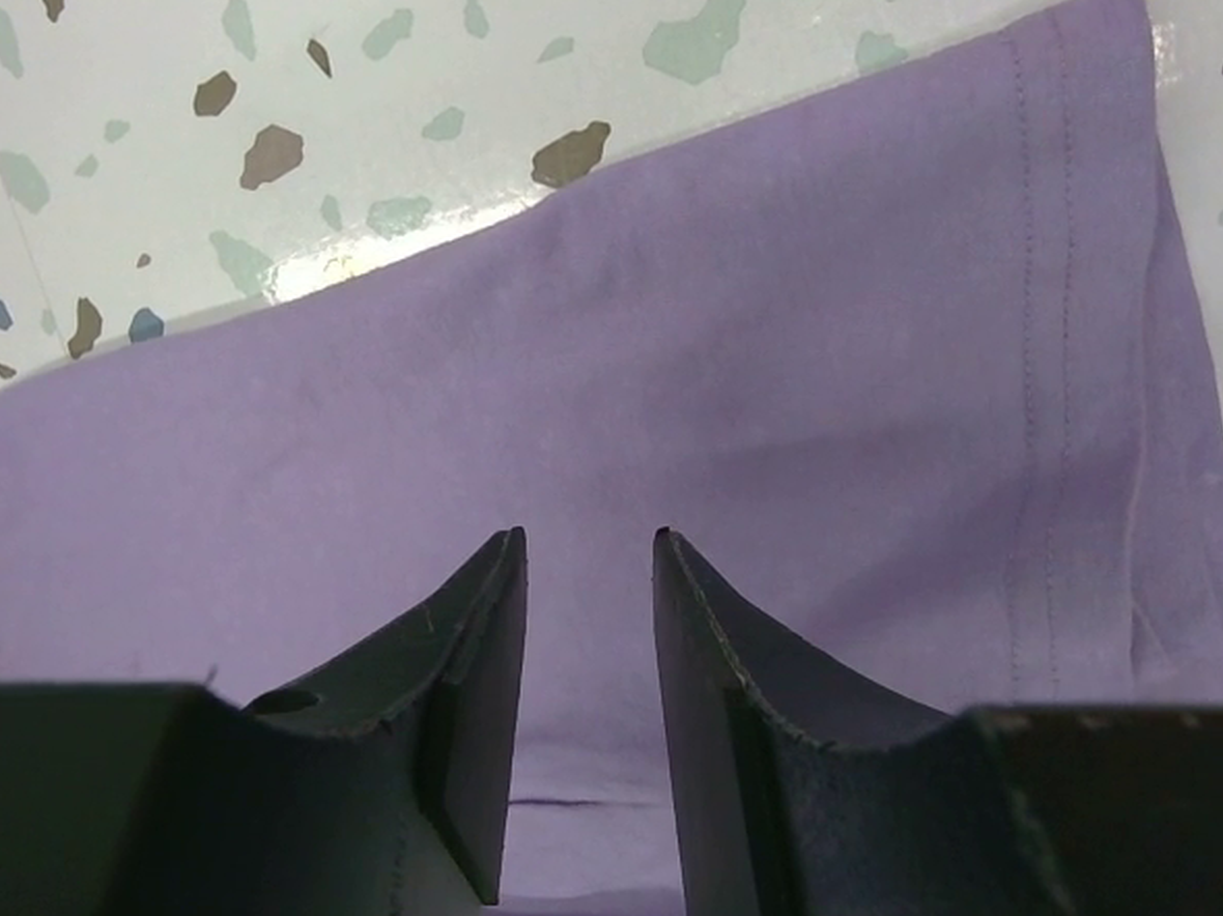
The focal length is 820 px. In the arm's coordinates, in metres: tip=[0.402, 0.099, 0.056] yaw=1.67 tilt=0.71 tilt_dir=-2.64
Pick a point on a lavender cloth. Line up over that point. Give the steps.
Lavender cloth: at (871, 336)
Going straight down, the gripper lands at: (649, 489)
Gap right in the image ≈ 0.047 m
Gap up in the image ≈ 0.038 m
Image right, in the arm's axes = (cos(yaw), sin(yaw)) = (cos(1.67), sin(1.67)) = (-0.099, 0.995)
Image up, in the arm's axes = (-sin(yaw), cos(yaw)) = (-0.995, -0.099)
Move = gap right · image right + gap up · image up = 0.047 · (-0.099, 0.995) + 0.038 · (-0.995, -0.099) = (-0.042, 0.043) m
New position = tip + move = (0.402, 0.099) + (-0.042, 0.043) = (0.360, 0.142) m
Distance to move = √((-0.042)² + 0.043²) = 0.060 m
Lined up already (within 0.02 m)? 0.060 ≥ 0.02, so no
